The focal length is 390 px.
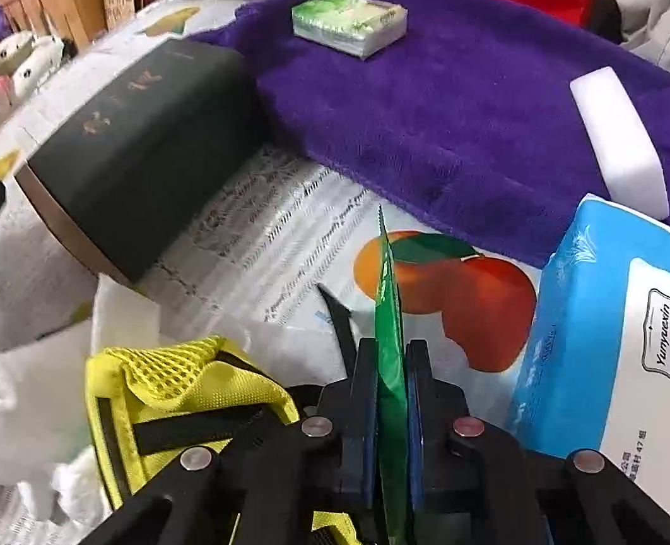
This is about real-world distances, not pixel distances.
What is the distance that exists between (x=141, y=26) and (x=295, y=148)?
33.2cm

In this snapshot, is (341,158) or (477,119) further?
(477,119)

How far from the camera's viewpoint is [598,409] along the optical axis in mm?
80

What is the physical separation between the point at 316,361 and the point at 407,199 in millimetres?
83

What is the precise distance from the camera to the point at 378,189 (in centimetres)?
18.3

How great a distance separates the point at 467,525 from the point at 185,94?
0.211m

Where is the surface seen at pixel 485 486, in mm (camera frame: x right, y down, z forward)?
(26, 40, 59)

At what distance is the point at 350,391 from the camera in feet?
0.313

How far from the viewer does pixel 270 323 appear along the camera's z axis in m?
0.165

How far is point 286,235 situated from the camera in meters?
0.185

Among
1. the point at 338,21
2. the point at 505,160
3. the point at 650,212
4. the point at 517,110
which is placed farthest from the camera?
the point at 338,21

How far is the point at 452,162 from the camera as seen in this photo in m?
0.151

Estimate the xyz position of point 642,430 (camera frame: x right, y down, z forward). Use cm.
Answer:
(8.0, 4.5, 7.3)

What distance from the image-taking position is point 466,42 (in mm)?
255

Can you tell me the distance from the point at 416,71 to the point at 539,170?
0.112 metres

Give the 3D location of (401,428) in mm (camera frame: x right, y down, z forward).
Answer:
(16, 41, 94)

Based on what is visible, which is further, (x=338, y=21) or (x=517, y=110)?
(x=338, y=21)

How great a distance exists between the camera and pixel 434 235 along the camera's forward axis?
0.176 meters

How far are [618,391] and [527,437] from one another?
0.028m

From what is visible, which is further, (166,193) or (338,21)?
(338,21)

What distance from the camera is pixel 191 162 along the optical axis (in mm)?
171

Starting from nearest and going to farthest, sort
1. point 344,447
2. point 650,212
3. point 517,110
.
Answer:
1. point 344,447
2. point 650,212
3. point 517,110

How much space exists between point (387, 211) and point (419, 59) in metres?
0.140
